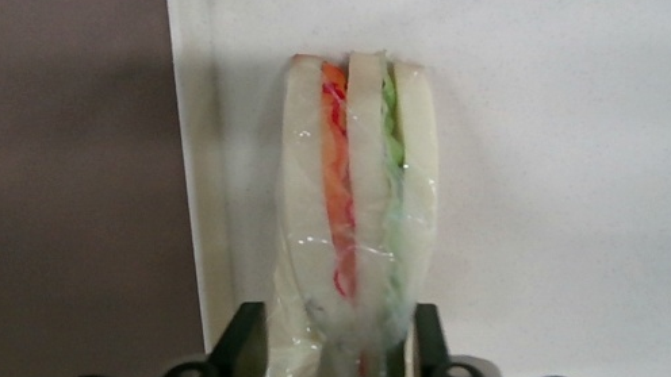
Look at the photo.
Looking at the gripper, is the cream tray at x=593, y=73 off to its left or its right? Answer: right
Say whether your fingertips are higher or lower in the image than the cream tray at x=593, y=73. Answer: lower
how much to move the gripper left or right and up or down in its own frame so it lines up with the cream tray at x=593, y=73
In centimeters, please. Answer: 9.1 centimeters to the right and 7.9 centimeters up
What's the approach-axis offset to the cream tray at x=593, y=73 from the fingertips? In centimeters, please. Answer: about 4.1 centimeters
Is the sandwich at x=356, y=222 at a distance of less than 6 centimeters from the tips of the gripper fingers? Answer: yes
